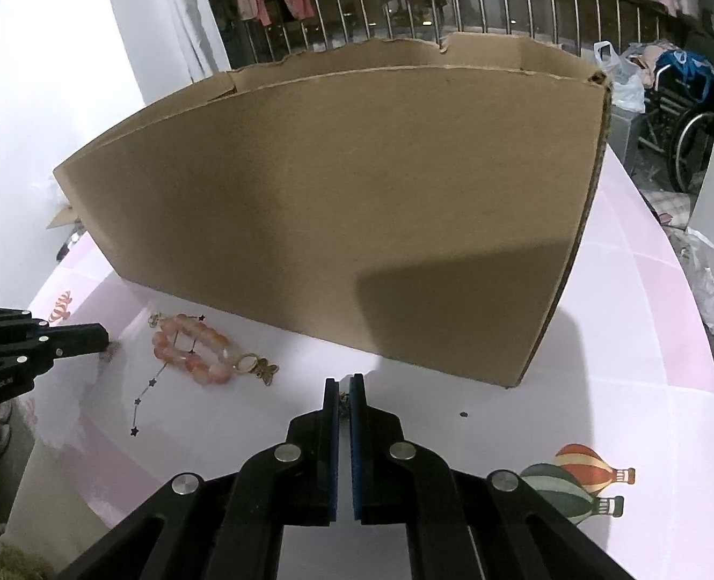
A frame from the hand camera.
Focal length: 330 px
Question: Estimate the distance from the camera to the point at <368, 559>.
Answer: 8.4 cm.

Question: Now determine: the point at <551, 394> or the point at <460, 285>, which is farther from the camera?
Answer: The point at <551, 394>.

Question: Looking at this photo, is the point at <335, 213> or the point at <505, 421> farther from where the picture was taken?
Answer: The point at <505, 421>.

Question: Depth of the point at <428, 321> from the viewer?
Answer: 11.0 cm.

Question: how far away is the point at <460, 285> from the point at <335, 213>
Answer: 4.1 cm.

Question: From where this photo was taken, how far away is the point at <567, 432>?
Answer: 10.2 cm.

